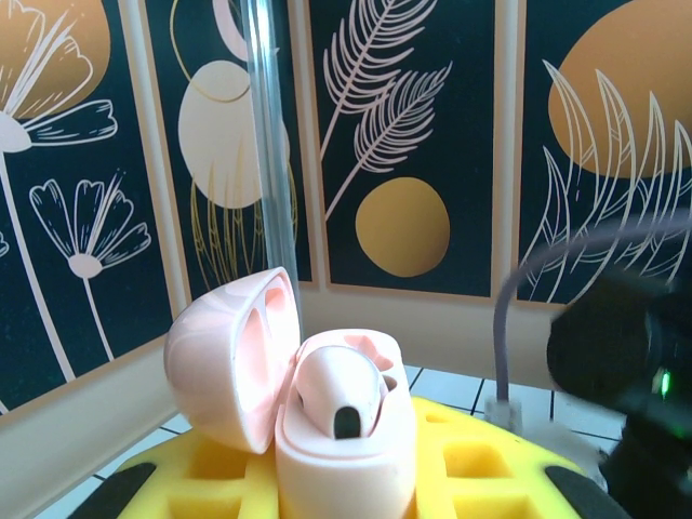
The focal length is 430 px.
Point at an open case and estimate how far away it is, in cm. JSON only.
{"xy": [346, 442], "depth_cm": 5.9}
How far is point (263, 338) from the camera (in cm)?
7.5
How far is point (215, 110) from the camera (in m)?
0.717
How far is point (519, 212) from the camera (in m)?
0.671
